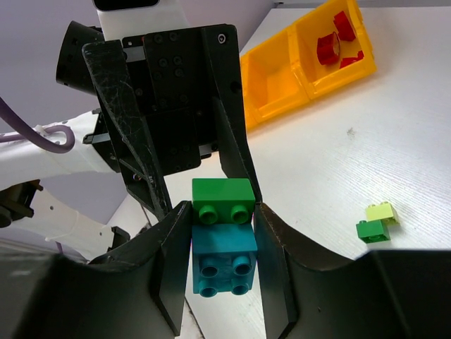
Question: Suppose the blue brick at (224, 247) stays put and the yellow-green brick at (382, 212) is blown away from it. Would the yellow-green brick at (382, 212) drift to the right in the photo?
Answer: yes

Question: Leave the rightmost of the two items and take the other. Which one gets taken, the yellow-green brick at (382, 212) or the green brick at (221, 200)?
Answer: the green brick

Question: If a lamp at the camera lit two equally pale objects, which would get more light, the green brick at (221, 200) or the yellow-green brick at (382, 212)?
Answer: the green brick

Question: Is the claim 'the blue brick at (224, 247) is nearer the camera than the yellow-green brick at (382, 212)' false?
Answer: no

